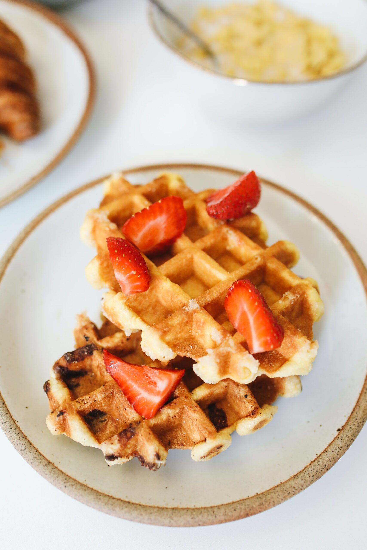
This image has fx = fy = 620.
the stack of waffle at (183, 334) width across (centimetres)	15.1
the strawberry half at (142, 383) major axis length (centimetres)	3.8
